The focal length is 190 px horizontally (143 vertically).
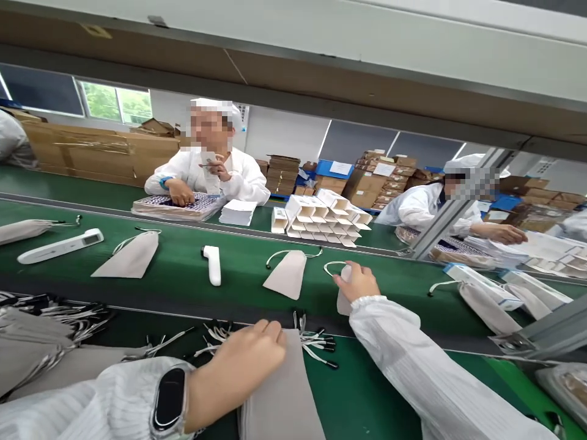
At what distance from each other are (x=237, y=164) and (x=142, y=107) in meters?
9.023

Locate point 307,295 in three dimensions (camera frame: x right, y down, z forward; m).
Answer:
(0.029, 0.217, 0.413)

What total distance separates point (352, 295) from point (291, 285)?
0.446ft

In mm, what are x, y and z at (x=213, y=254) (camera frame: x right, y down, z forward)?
(-195, 111, 448)

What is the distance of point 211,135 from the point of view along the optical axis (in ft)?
2.693

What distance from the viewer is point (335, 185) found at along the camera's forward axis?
332.6 centimetres

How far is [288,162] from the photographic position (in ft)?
10.881

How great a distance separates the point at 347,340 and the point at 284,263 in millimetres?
218

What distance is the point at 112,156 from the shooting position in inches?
32.19

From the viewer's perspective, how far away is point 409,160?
11.258ft

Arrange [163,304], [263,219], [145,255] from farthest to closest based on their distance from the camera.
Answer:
[263,219]
[145,255]
[163,304]

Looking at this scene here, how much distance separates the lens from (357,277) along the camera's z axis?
36.7 centimetres

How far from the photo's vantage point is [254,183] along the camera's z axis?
2.900ft

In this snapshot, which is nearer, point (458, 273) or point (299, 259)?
point (299, 259)

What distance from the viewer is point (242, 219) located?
66.9 centimetres

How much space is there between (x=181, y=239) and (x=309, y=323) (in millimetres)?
433

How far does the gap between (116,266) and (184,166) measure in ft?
2.255

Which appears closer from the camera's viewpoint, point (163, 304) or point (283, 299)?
point (163, 304)

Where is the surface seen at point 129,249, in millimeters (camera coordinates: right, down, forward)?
(-376, 89, 405)

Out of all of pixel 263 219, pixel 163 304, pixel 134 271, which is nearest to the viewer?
pixel 163 304

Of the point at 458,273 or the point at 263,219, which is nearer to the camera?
the point at 458,273

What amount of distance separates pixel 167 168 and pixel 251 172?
37.5cm

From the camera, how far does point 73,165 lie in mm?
857
